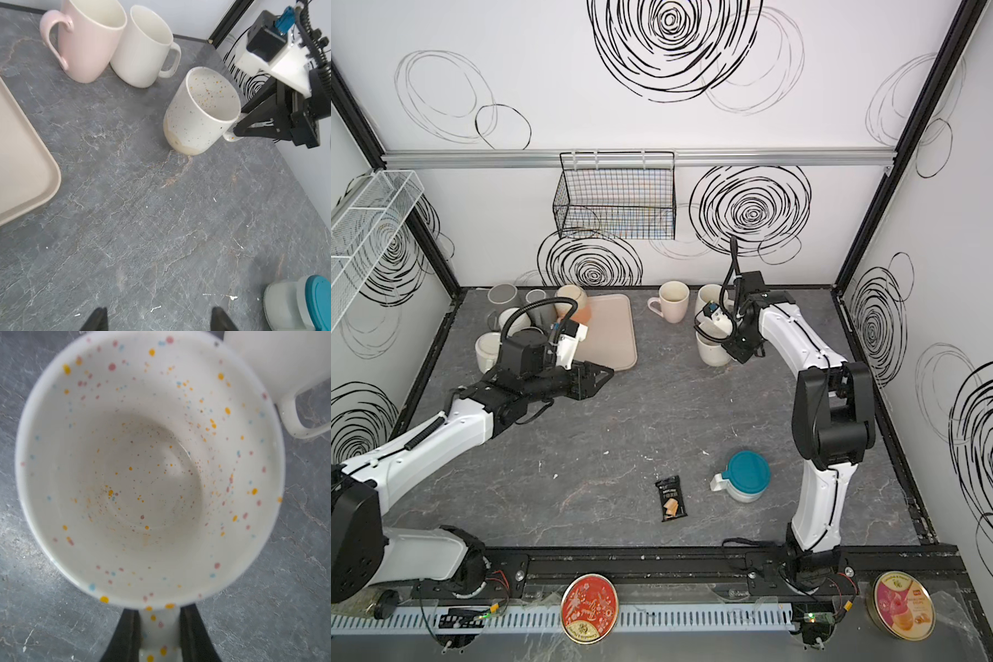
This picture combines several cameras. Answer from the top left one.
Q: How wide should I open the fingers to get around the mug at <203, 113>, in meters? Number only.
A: 0.09
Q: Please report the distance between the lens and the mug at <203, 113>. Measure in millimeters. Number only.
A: 296
